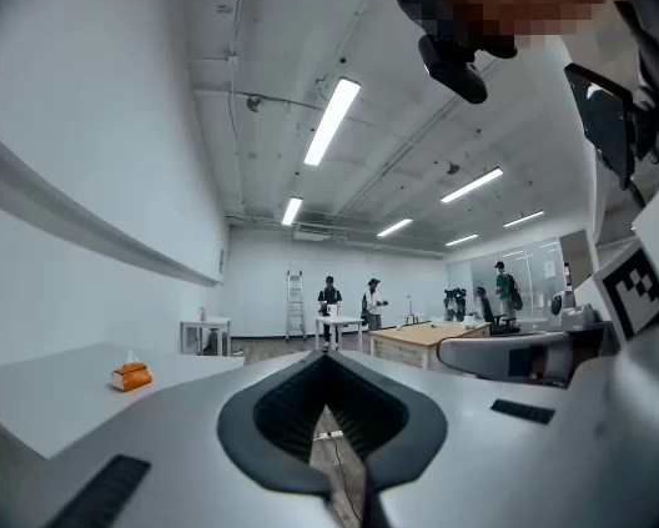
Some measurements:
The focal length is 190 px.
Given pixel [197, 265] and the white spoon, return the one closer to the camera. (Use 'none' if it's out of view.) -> none
Does the photo show a ladder? (Y/N) -> Y.
